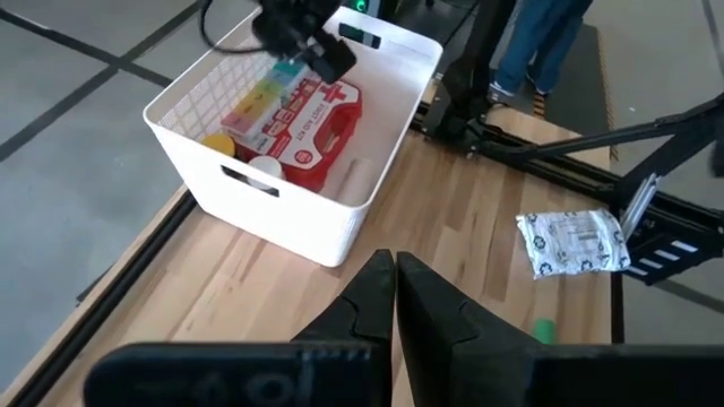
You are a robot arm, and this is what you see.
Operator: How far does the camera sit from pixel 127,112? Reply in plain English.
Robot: The depth is 175.8 centimeters.
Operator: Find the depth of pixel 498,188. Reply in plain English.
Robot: Roughly 74.2 centimeters.
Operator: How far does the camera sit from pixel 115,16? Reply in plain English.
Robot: Roughly 213.5 centimeters from the viewpoint.
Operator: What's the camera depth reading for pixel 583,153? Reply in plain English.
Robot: Depth: 83.9 centimeters.
